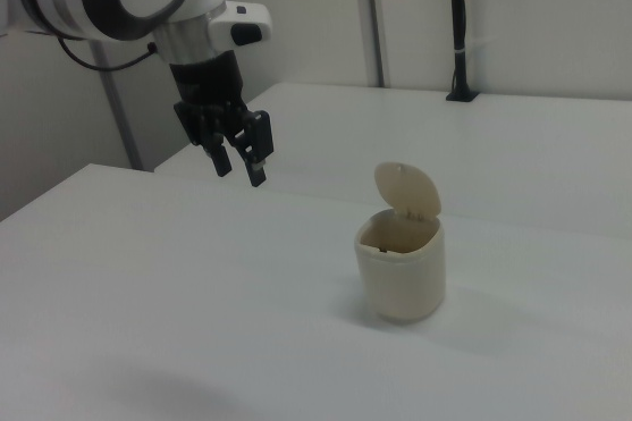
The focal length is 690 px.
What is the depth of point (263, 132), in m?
0.817
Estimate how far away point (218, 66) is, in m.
0.771
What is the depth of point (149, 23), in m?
0.665
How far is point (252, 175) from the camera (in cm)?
86.2
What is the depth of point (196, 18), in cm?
72.7
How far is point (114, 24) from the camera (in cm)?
64.3
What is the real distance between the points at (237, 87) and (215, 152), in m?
0.115
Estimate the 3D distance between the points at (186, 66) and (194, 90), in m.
0.032
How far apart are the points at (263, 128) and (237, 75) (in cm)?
6.8
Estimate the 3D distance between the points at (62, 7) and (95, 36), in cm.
3.7
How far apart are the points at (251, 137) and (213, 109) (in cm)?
6.0
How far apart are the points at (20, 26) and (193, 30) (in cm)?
16.8
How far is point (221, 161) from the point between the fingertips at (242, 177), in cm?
3.4
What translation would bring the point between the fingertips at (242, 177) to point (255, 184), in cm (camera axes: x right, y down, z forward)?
2.2, 1.1, -2.6
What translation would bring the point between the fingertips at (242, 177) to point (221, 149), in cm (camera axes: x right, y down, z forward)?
-2.6, -3.7, -0.3
